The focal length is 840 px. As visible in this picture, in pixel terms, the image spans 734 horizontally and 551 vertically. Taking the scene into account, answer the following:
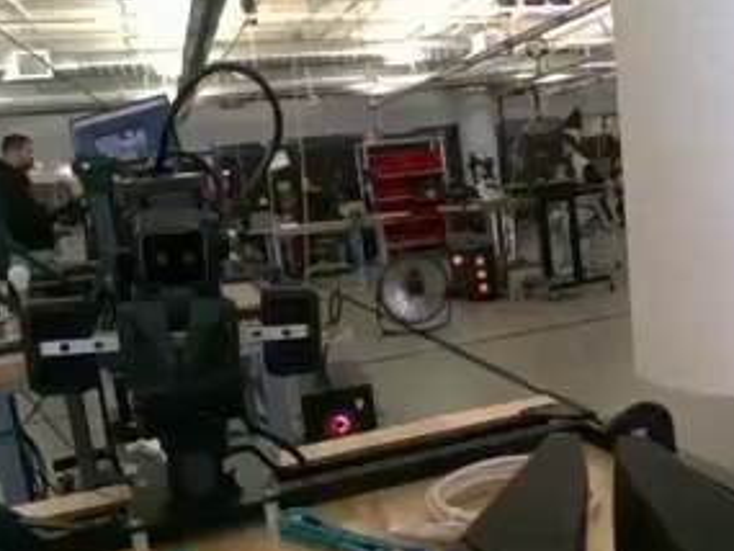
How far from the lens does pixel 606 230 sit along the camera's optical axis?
5564 mm

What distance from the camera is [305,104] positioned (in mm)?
5330

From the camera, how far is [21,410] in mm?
2021

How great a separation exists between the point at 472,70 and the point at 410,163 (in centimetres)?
71.2

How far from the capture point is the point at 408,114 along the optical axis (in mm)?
5399

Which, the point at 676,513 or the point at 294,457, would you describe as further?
the point at 294,457

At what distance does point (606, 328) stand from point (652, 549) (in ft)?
16.14

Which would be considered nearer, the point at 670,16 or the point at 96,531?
the point at 670,16

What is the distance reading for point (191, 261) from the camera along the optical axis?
2.059ft

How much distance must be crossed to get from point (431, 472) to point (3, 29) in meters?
4.90

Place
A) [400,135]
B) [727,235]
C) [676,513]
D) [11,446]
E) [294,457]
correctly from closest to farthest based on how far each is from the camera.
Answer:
[676,513] < [727,235] < [294,457] < [11,446] < [400,135]

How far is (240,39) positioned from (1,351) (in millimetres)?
3498

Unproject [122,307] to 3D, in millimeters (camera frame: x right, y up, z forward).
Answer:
(-153, -22, 582)

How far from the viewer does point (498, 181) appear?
18.019 feet

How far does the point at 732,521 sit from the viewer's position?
74mm

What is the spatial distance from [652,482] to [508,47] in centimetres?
558.3

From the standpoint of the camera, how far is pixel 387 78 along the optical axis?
5.36 meters

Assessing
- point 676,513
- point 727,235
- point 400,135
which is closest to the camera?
point 676,513

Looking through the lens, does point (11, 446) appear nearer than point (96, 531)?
No

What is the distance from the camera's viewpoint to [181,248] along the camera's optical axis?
0.62 meters

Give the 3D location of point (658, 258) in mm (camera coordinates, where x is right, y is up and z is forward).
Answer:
(125, 8, 349)

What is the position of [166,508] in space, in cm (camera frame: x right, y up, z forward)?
(-16.9, -20.1, 75.7)

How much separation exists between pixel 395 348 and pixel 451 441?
13.819 feet
